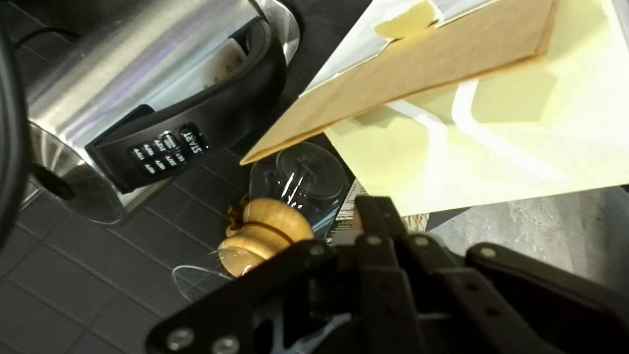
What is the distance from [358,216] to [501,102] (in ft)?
0.345

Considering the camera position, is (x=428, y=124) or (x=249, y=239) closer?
(x=428, y=124)

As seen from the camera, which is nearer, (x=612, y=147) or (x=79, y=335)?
(x=612, y=147)

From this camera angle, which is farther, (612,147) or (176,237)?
(176,237)

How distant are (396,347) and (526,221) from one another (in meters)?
1.131

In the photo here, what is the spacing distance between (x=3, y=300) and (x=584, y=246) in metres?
1.271

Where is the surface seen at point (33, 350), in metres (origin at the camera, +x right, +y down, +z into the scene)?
(-0.275, 0.170, 0.389)

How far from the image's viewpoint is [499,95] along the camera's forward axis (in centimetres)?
20.4

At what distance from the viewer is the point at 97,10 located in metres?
0.503

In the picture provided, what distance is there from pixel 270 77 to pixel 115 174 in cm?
12.6

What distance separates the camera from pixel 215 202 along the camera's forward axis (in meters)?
0.539

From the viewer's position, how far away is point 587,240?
3.744 ft

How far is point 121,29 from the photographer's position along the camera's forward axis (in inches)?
12.92

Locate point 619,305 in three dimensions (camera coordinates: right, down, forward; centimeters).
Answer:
(7.3, 3.1, 10.0)

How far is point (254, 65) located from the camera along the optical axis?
0.937 ft

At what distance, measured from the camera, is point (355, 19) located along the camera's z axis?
381 mm

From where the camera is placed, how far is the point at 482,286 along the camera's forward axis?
0.099m

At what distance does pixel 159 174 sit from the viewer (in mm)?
268

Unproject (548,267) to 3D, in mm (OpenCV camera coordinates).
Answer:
(65, 25, 116)

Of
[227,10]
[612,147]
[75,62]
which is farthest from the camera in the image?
[227,10]

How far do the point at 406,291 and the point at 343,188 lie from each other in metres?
0.438

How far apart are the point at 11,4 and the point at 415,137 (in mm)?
596

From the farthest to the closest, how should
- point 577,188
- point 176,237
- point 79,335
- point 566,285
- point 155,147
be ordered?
point 176,237 > point 79,335 > point 155,147 > point 577,188 > point 566,285
